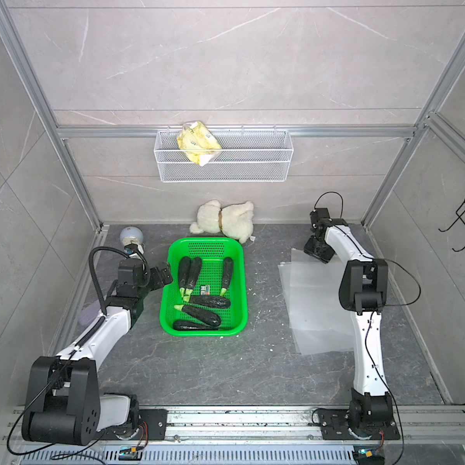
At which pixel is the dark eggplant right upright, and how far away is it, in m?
(228, 262), 1.038 m
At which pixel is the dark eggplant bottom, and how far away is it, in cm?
(179, 325), 89.0 cm
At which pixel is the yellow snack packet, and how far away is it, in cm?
(197, 142), 88.6 cm
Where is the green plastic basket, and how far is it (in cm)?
(214, 253), 109.0 cm
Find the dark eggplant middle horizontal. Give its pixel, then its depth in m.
(217, 301), 0.938 m
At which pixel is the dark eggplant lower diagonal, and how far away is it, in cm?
(197, 315), 91.7 cm
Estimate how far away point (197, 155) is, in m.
0.877
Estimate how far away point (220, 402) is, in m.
0.788
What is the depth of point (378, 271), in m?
0.677
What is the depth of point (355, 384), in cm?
69.7
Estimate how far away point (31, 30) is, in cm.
74.2
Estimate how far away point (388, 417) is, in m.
0.654
